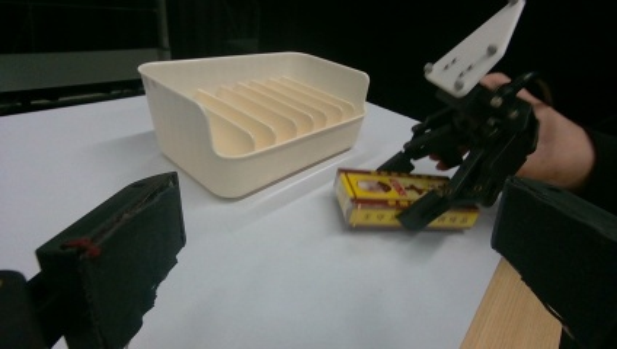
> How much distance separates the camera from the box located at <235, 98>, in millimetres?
350 mm.
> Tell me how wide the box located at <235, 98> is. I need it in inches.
8.9 in.
